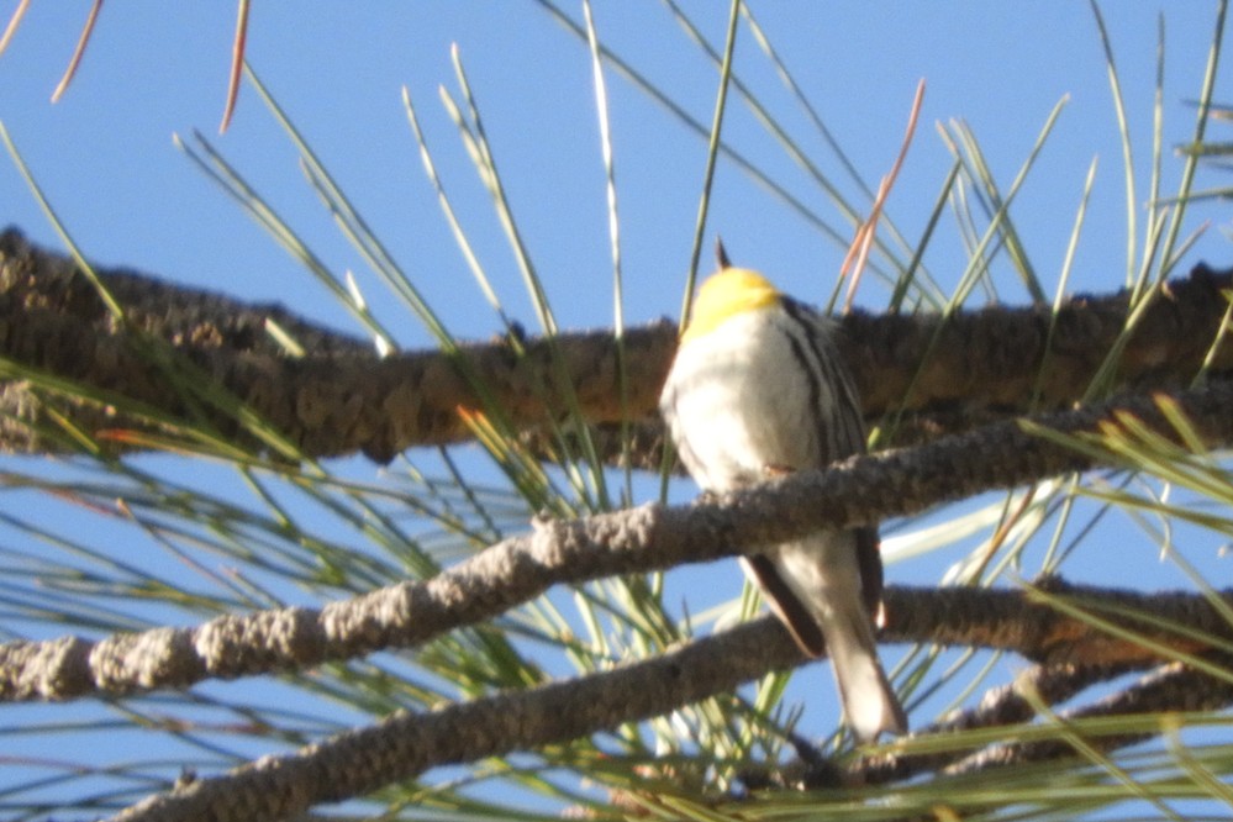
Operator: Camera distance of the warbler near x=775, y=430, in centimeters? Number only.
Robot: 62.4
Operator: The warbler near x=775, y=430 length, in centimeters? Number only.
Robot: 12.0
